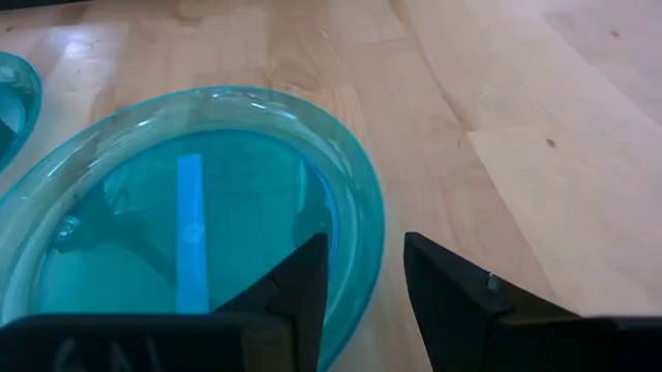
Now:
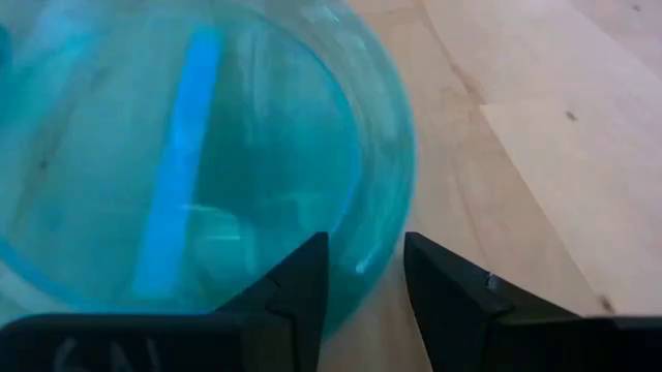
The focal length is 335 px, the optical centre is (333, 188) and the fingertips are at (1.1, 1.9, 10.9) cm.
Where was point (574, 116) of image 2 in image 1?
[554, 142]
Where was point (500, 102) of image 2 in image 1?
[486, 130]
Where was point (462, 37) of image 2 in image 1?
[453, 66]
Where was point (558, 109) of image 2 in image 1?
[539, 136]
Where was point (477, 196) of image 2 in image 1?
[462, 220]
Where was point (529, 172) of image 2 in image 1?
[510, 196]
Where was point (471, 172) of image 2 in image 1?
[458, 196]
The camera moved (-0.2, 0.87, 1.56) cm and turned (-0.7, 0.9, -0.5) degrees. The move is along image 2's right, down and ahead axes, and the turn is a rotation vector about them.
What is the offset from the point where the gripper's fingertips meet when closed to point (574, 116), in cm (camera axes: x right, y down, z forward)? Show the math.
Match in image 1: (554, 142)
Lens distortion: small
Corrected for the turn = (554, 142) rotated by (0.7, -0.9, 0.5) degrees = (547, 140)
Shift in x = 547 - 574 = -27 px
Pixels from centre = 547 - 333 = 214 px
Depth = (focal length * move right - pixels from centre * move ahead) / shift = (335 * (-0.2) - 214 * 1.56) / (-27) = (-67 - 333.84) / (-27) = -400.84 / (-27) = 14.8 cm
Right of the camera ~ 10.8 cm
Down from the camera ~ -3.3 cm
From the fingertips = (right, down, depth) - fingertips = (10.8, -3.3, 14.8) - (1.1, 1.9, 10.9) = (9.7, -5.2, 3.9) cm
Would the fingertips close on that exact spot? no
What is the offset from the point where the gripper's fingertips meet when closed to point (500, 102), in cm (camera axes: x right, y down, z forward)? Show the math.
Match in image 1: (486, 130)
Lens distortion: small
Corrected for the turn = (486, 130) rotated by (0.7, -0.9, 0.5) degrees = (481, 128)
Shift in y = 128 - 102 = 26 px
Pixels from centre = 128 - 188 = -60 px
Depth = (focal length * move down - pixels from centre * move ahead) / shift = (335 * 0.87 - (-60) * 1.56) / 26 = (291.45 - (-93.6)) / 26 = 385.05 / 26 = 14.8 cm
Right of the camera = (x - centre x) * depth / focal length = (500 - 333) * 14.8 / 335 = 7.4 cm
Down from the camera = (y - centre y) * depth / focal length = (102 - 188) * 14.8 / 335 = -3.8 cm
From the fingertips = (right, down, depth) - fingertips = (7.4, -3.8, 14.8) - (1.1, 1.9, 10.9) = (6.3, -5.7, 3.9) cm
Would the fingertips close on that exact spot? no
